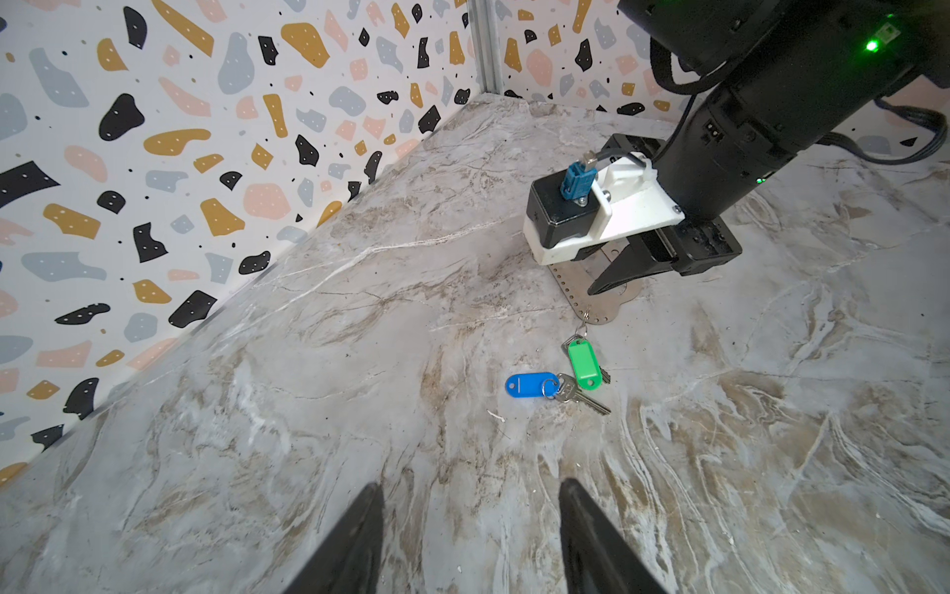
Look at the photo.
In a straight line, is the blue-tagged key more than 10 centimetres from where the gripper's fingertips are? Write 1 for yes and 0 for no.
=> 1
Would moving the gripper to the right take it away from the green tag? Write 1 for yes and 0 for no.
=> 0
